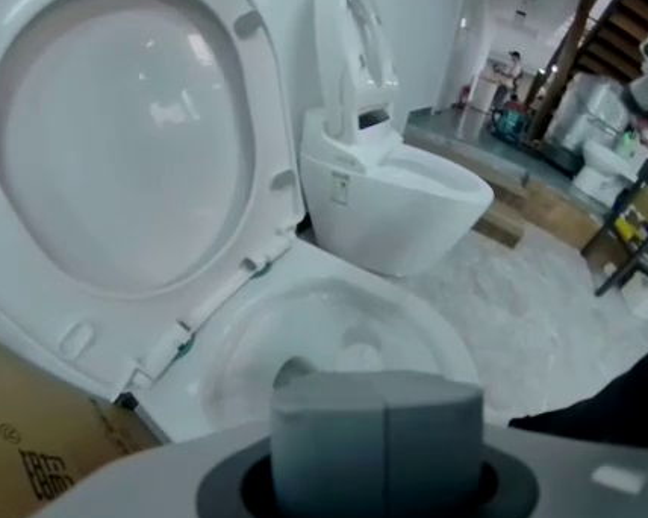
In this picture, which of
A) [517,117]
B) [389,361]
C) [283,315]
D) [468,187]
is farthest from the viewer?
[517,117]

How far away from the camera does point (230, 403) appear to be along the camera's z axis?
28.6 cm

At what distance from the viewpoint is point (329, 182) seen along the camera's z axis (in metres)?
0.707

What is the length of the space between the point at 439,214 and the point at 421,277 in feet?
1.127

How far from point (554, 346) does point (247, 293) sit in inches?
46.13

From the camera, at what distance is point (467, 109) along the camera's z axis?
315.0 centimetres

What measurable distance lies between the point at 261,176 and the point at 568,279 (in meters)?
1.679

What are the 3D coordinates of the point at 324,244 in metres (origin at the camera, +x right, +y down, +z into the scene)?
(0.003, -0.060, 0.959)

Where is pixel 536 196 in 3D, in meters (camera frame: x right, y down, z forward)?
(1.480, -0.527, 1.232)

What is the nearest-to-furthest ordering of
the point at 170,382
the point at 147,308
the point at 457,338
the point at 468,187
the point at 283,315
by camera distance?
the point at 147,308
the point at 170,382
the point at 457,338
the point at 283,315
the point at 468,187

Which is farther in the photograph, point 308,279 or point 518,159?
point 518,159

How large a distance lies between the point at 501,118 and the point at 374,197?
2.777 m

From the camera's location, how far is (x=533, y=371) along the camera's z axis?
22.35 inches

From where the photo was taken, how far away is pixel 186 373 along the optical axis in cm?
25.4

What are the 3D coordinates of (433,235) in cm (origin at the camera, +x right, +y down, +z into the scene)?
(34.9, -8.5, 68.9)

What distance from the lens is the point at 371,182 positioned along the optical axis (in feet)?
2.066

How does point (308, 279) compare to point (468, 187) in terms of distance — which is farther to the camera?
point (468, 187)

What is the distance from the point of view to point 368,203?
68.1 centimetres

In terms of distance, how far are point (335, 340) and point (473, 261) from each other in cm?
91.4

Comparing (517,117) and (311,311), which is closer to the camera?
(311,311)

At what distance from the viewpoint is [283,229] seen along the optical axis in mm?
364

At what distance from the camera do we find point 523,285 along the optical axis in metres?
0.876

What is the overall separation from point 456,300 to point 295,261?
720 millimetres
